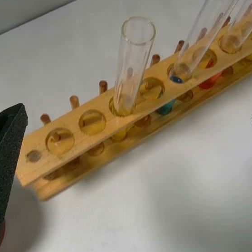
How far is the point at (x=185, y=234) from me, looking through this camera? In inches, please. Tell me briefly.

11.6 inches, roughly.

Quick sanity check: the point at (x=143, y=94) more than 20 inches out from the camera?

no

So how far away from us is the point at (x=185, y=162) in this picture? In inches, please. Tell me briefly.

It's about 12.7 inches away.

